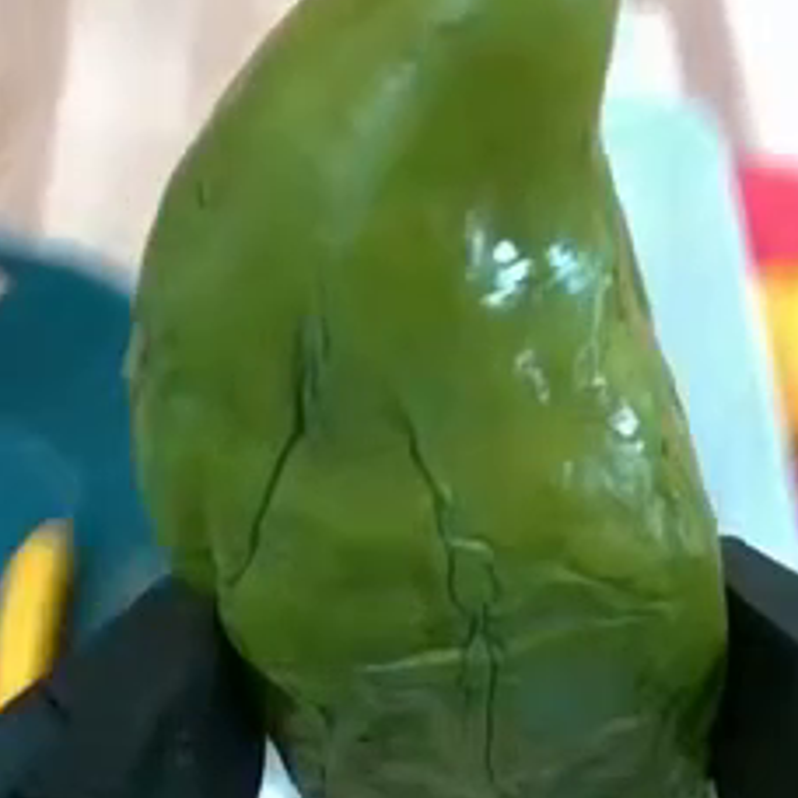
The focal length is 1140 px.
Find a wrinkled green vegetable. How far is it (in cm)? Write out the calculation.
Position in the image: (439, 446)
Endpoints: (151, 515), (686, 424)
Apparent size = √((686 - 151)² + (515 - 424)²) = 543 px
Actual size ≈ 4.2 cm
Depth = focal length · actual size / apparent size = 1140 · 4.2 / 543 = 8.8 cm
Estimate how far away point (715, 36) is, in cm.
53.4
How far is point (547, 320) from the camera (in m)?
0.079
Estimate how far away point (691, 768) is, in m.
0.094
